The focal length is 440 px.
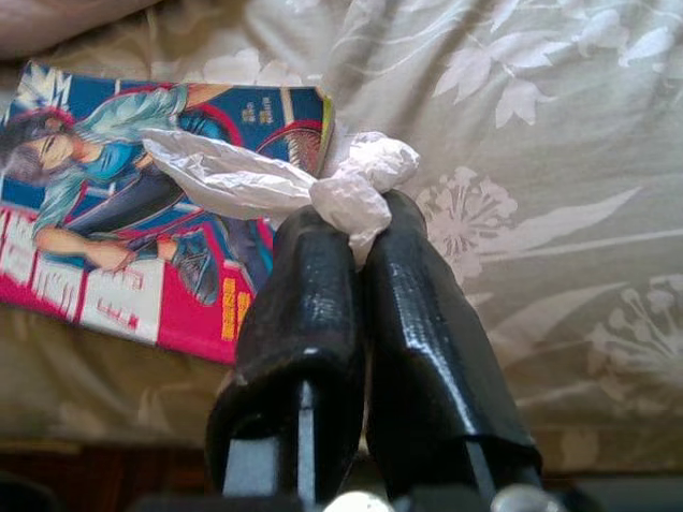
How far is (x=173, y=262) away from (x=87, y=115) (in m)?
0.123

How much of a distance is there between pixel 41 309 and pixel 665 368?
309 mm

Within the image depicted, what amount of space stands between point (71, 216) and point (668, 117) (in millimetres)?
327

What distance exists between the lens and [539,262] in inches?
8.31

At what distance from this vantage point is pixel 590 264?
20.7cm

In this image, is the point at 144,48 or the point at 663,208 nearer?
the point at 663,208

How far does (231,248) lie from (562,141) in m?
0.183

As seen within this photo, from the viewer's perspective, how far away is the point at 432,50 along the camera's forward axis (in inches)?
10.28

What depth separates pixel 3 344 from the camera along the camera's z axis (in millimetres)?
242

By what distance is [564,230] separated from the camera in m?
0.214

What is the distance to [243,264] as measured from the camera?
215 millimetres

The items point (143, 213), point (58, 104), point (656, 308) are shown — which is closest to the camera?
point (656, 308)

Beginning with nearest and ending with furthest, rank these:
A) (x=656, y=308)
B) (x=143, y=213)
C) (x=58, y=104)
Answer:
(x=656, y=308)
(x=143, y=213)
(x=58, y=104)

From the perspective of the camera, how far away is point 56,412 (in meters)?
0.248

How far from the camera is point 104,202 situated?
241 mm

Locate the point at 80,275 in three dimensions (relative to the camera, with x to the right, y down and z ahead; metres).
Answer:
(-0.138, 0.010, 0.227)

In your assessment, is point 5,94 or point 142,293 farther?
point 5,94

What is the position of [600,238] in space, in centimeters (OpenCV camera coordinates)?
(12.7, -0.8, 21.0)

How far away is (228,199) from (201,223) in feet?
0.432

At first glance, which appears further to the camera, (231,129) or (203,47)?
(203,47)

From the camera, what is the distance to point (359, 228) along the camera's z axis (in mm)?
74

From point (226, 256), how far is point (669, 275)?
0.212 m

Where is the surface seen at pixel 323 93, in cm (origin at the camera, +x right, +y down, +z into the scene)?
(-1.0, -8.9, 23.6)
